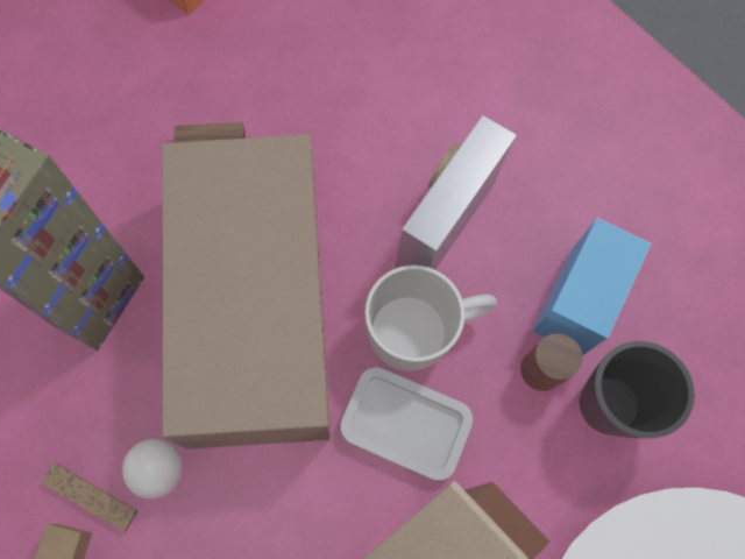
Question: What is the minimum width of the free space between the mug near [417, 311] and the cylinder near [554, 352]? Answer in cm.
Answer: 4.5 centimetres.

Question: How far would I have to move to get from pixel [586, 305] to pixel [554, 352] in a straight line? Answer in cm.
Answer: 4.5 centimetres.

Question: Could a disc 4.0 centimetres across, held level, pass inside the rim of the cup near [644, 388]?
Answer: Yes.

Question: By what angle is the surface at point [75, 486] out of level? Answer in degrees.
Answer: 0°.

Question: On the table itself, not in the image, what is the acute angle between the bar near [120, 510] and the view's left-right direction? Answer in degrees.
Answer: 27°.

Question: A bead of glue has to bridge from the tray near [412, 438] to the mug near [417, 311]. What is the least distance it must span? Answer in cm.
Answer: 0.5 centimetres.

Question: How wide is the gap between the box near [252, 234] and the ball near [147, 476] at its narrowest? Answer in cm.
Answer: 0.5 centimetres.

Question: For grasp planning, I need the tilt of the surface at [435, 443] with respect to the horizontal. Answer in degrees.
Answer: 0°.

